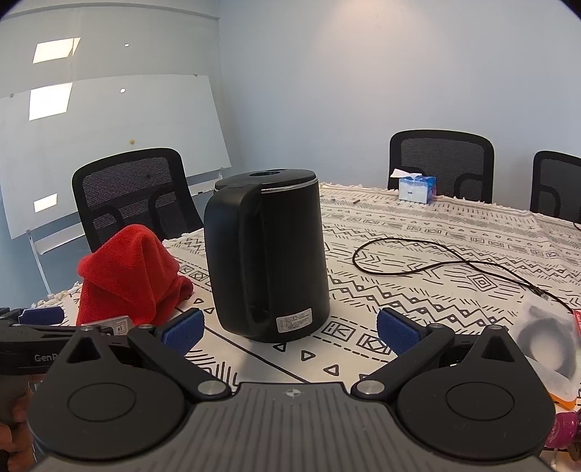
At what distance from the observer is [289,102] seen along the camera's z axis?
1.733 m

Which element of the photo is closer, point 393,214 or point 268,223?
point 268,223

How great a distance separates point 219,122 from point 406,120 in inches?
61.44

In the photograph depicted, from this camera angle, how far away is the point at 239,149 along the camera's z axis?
6.855ft

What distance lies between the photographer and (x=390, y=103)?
4.461ft

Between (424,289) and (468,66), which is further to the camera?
(468,66)

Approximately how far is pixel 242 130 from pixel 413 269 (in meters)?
2.001

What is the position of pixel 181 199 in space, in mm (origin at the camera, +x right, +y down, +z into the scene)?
(-411, -184, 944)

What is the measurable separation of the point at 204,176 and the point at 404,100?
4.988ft

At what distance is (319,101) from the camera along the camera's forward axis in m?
1.618

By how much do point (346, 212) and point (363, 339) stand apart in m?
0.493

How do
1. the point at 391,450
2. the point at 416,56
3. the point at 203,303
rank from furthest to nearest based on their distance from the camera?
1. the point at 416,56
2. the point at 203,303
3. the point at 391,450

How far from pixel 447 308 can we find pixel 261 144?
1952 mm

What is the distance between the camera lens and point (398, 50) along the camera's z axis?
46.62 inches

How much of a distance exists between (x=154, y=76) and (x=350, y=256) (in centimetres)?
197.8

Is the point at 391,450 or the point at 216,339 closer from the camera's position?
the point at 391,450

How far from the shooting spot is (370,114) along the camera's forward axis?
4.801 ft

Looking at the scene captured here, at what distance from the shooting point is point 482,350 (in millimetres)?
63

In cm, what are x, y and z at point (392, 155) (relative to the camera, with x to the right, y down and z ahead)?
(42.9, -38.0, 100.1)

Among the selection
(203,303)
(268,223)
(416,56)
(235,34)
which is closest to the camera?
(268,223)

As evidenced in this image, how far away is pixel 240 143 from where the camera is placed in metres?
2.068

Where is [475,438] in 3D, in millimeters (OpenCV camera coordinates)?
(38, 39, 33)

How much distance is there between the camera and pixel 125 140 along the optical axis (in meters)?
1.381
